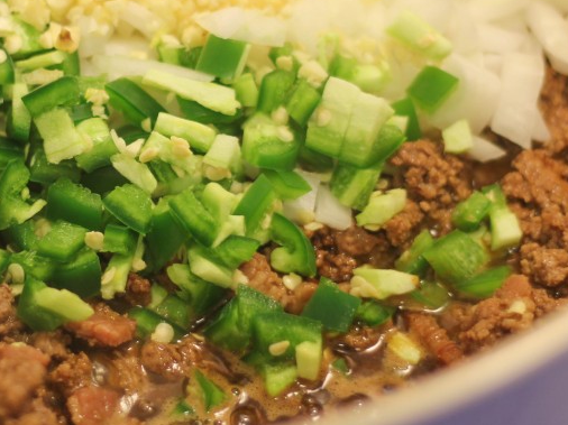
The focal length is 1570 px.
Find the depth of point column 247, row 287.
around 9.8 inches

Roughly how far is point column 247, row 287 from the bacon piece at column 104, row 328 in the actual scene?
around 0.9 inches

Report the depth value at the bacon piece at column 104, row 328.
around 9.6 inches

What's the camera depth reading for point column 94, row 280?
around 9.8 inches

How far is point column 94, row 280 to point column 428, row 219?
around 2.3 inches

what depth is point column 149, row 68 at
around 10.5 inches

How far from the camera would you say point column 428, row 219 is?
around 10.4 inches

